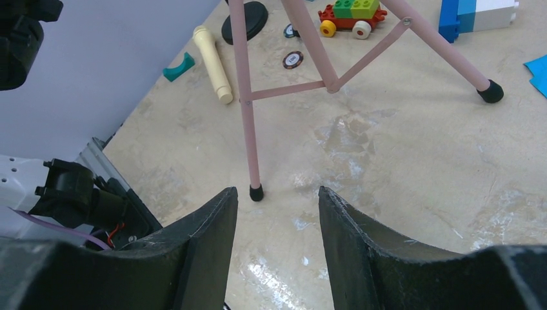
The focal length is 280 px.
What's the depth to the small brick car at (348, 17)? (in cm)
44.6
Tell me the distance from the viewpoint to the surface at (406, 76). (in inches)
15.3
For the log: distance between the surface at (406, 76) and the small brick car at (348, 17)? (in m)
0.143
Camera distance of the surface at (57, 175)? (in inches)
16.3
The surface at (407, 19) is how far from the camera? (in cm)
25.2
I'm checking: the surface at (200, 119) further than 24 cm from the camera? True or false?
True
